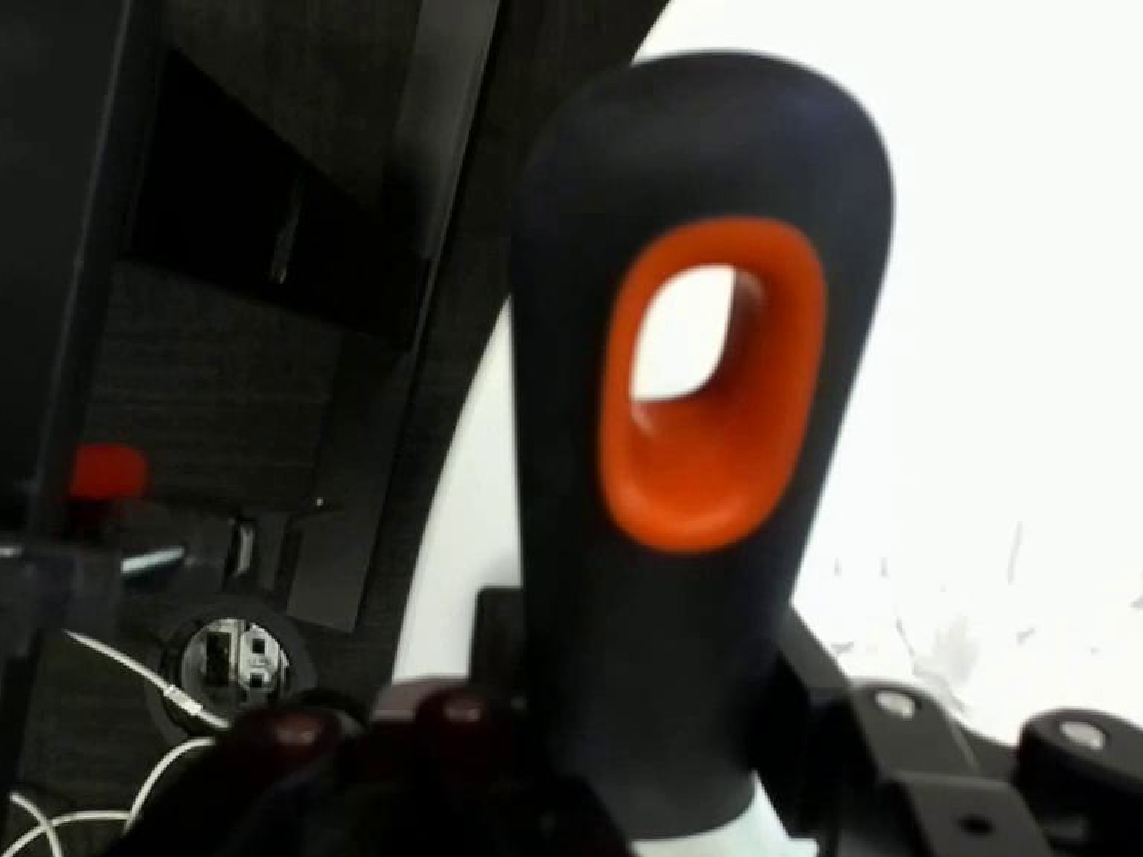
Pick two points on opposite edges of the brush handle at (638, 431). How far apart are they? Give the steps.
True size ≈ 3.5 cm
Edges: (516, 400), (826, 479)
Size in the image = √((826 − 516)² + (479 − 400)²) = 320 px
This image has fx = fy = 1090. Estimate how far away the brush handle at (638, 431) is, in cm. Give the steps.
Depth = focal length × true size / size in the image = 1090 × 3.5 / 320 = 11.9 cm
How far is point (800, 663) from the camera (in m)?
0.141
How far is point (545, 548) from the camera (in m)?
0.125
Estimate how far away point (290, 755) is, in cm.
11.4
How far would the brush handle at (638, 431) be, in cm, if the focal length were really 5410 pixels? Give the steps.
Depth = focal length × true size / size in the image = 5410 × 3.5 / 320 = 59.2 cm
